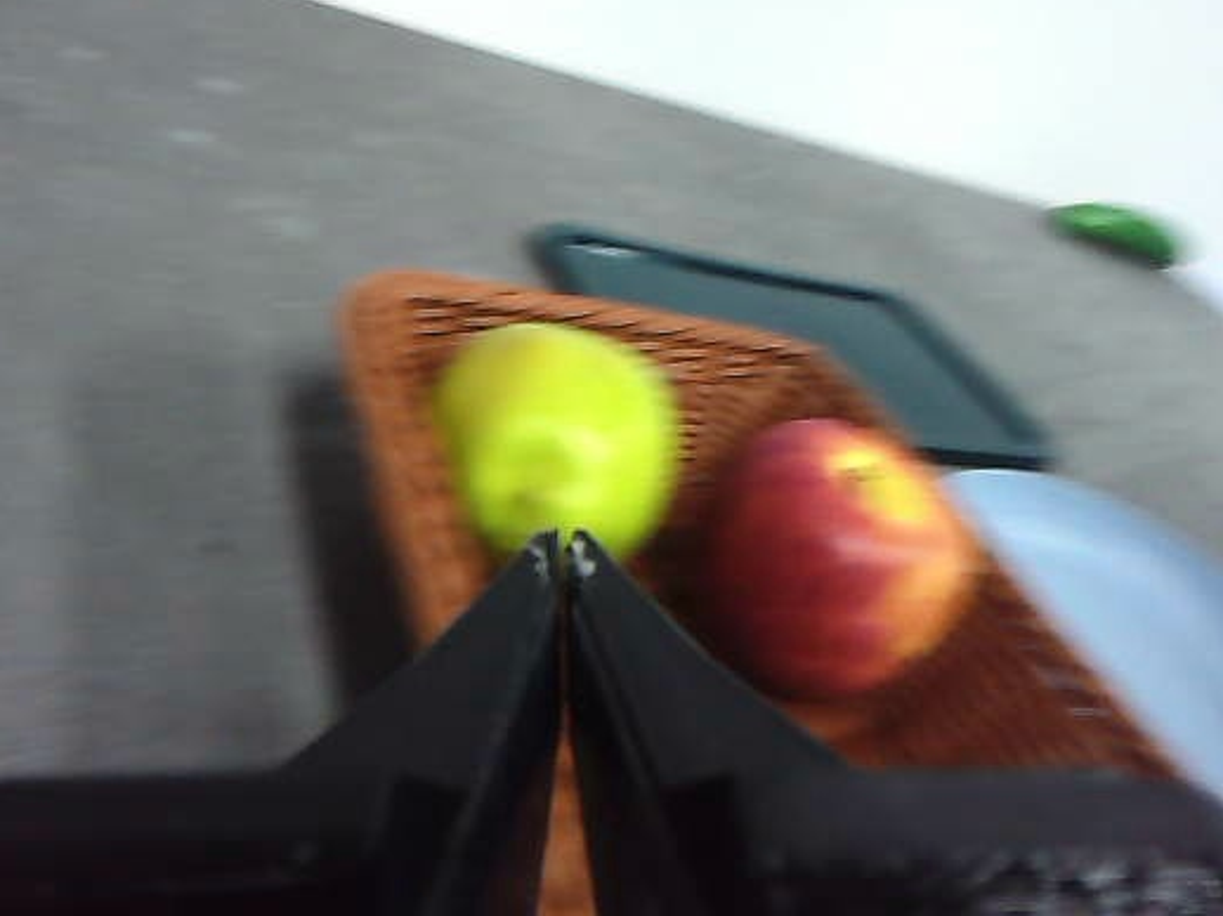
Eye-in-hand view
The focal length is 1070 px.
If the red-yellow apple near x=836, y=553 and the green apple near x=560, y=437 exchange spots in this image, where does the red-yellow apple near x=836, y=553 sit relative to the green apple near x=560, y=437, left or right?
Left.
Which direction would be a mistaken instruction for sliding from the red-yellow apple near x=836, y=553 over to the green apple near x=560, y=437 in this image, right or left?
Right.
